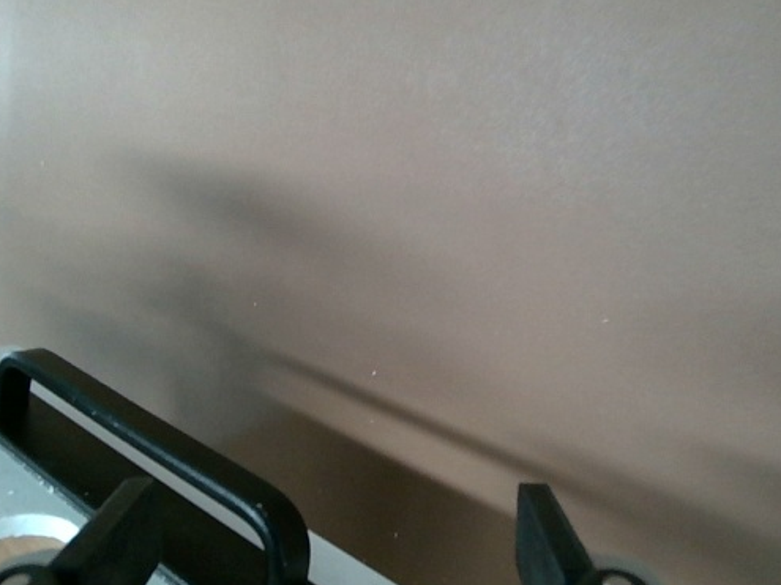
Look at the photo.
Please estimate how far the handle seen at x=213, y=475 lies ahead of the gripper tips along its pointing axis. Measure in centimetres. Return JSON.
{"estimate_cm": 2.0}
Is the handle seen at x=213, y=475 on the gripper's right or left side? Return JSON.
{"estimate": "left"}
